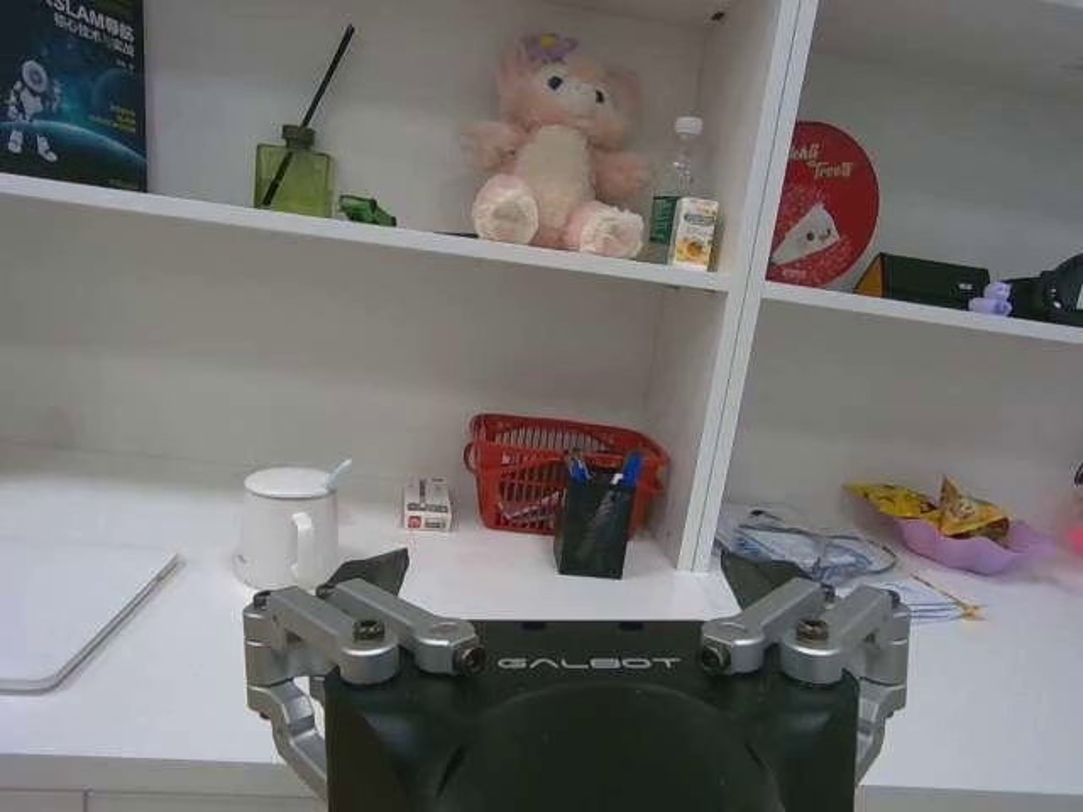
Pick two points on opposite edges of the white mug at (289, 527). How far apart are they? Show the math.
Actual span ≈ 8.4 cm
Edge pixels: (242, 527), (337, 527)
Span in the image = 337 − 242 = 95 px
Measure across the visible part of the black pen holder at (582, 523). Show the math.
Actual span ≈ 7.9 cm
Edge pixels: (556, 519), (628, 530)
Span in the image = √((628 − 556)² + (530 − 519)²) = 73 px
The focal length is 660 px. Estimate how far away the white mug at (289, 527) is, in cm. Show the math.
Distance = focal length × actual span / span in the image = 660 × 8.4 / 95 = 58.4 cm
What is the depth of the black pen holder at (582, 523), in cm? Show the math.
Distance = focal length × actual span / span in the image = 660 × 7.9 / 73 = 71.4 cm
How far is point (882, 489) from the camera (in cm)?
96.7
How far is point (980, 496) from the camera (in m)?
1.07
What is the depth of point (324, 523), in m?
0.61
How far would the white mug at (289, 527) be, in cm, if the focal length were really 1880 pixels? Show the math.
Distance = focal length × actual span / span in the image = 1880 × 8.4 / 95 = 166.2 cm
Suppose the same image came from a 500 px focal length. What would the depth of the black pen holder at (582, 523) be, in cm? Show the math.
Distance = focal length × actual span / span in the image = 500 × 7.9 / 73 = 54.1 cm
